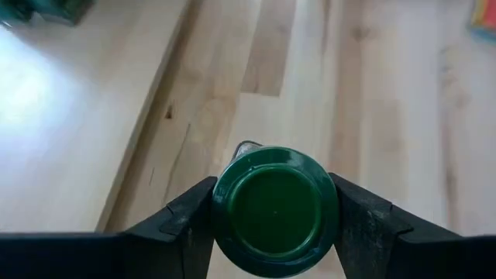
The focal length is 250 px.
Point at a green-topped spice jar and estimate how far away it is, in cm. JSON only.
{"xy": [274, 199], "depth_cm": 8.1}
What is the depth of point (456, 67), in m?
0.279
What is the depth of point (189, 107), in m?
0.279
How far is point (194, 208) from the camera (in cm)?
7.2
